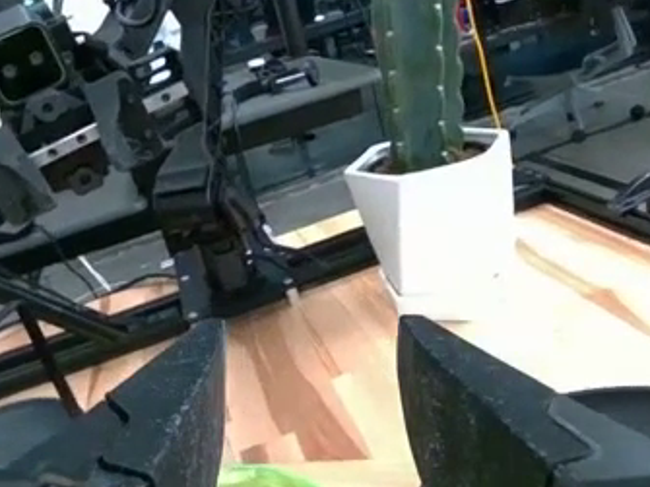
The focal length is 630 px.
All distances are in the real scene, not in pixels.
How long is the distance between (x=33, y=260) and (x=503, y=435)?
3.286ft

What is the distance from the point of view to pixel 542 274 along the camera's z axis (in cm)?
60.5

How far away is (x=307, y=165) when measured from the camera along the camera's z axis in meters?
3.56

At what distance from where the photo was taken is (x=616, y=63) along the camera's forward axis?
3.62m

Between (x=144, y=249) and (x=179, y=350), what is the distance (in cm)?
95.6

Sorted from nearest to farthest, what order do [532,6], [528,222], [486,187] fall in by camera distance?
[486,187]
[528,222]
[532,6]

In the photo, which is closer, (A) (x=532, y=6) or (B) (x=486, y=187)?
(B) (x=486, y=187)

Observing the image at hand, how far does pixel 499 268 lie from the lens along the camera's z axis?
57.4 centimetres

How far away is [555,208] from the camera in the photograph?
726mm

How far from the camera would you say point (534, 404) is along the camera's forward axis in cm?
7.5

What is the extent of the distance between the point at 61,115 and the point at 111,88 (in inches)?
1.57

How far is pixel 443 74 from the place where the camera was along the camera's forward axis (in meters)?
0.52

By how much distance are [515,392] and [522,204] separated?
0.70 meters

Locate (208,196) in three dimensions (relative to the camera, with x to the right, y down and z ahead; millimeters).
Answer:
(-118, -47, 619)

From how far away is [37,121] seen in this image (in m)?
0.39

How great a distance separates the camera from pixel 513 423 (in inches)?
2.76

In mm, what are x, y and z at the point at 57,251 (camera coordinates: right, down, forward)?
(-428, 12, 957)

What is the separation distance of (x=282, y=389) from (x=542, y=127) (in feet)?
11.15

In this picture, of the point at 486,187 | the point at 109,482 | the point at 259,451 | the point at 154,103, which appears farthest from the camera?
the point at 486,187

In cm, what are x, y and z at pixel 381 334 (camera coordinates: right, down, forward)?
(4.9, 8.2, 57.9)

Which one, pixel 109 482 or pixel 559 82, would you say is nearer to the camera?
pixel 109 482

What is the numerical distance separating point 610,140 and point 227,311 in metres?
3.09

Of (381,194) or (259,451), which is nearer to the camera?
(259,451)
